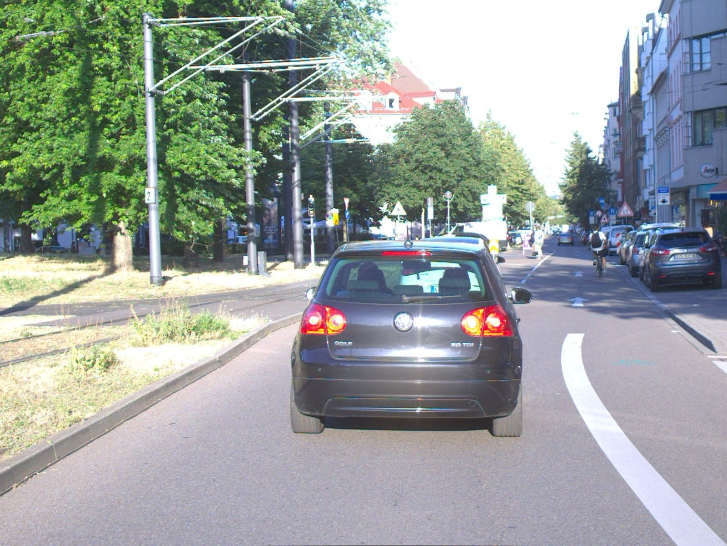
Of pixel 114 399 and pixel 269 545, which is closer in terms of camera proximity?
pixel 269 545

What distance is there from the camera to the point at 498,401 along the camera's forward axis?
1064 centimetres

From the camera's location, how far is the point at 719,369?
16941 mm

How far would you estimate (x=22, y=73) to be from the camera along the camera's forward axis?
44.4 metres

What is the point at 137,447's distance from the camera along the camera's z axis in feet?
36.0

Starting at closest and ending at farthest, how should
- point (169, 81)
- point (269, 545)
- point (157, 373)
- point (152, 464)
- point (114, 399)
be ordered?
point (269, 545) → point (152, 464) → point (114, 399) → point (157, 373) → point (169, 81)

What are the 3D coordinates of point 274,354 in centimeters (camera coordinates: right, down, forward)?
(-109, 98, 1901)

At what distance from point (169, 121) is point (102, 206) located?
11.4 ft

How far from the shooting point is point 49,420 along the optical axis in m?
12.0

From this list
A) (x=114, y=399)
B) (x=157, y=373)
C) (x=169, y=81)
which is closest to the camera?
(x=114, y=399)

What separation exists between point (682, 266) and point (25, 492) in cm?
3131

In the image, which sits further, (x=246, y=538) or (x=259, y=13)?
(x=259, y=13)

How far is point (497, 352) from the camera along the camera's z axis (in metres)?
10.7

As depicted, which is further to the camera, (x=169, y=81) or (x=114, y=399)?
(x=169, y=81)

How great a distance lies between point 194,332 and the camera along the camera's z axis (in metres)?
20.5

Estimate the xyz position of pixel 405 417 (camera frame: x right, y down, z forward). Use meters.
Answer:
(0.29, 0.98, 10.60)

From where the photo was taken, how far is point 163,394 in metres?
13.6

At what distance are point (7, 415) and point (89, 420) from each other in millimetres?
1122

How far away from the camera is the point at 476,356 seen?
34.8 ft

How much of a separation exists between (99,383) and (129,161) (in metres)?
29.7

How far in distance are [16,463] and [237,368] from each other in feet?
24.6

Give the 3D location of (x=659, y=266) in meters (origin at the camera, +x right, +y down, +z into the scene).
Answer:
(8.01, -0.16, 42.04)

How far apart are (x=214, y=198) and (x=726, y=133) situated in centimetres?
3062
